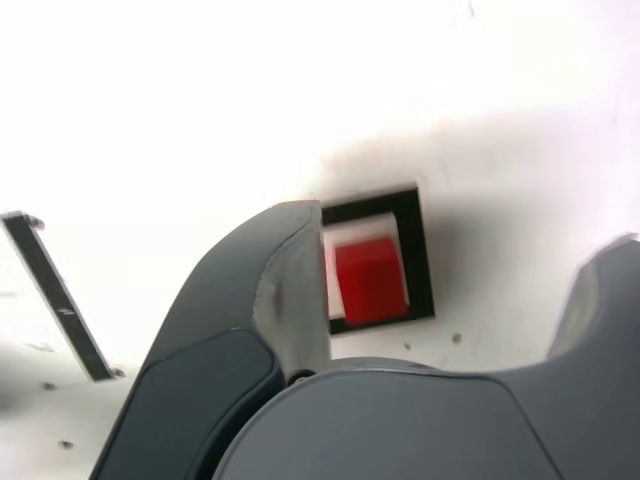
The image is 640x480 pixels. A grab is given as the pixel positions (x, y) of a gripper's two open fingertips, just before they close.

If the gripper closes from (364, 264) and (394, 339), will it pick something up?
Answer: No

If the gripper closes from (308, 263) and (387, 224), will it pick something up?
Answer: No

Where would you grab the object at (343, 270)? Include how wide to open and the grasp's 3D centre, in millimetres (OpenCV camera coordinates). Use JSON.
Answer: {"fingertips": [[323, 282], [413, 265]], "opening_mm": 63, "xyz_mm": [36, 24, 274]}

